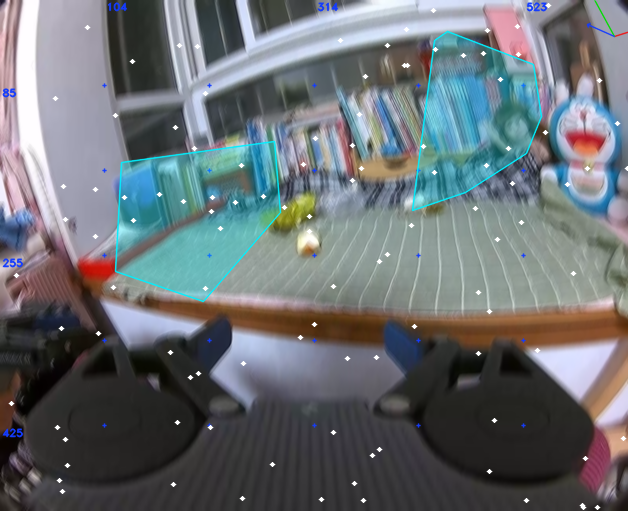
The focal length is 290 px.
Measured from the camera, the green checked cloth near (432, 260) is 40cm away.
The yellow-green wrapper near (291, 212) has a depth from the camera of 61cm.
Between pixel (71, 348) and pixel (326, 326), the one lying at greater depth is pixel (326, 326).
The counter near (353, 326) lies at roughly 36cm from the camera.
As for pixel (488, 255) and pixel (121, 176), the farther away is pixel (121, 176).
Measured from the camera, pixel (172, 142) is 115cm away.
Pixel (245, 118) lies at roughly 127cm from the camera.
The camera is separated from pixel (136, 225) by 87cm.
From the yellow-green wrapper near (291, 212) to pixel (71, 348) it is 50cm.
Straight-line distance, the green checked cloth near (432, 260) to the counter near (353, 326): 15cm.
